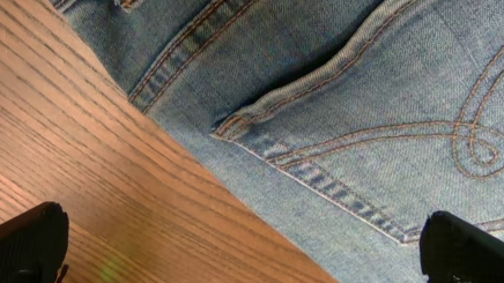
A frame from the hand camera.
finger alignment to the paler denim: 38 millimetres to the right and 33 millimetres up
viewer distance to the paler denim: 131 millimetres
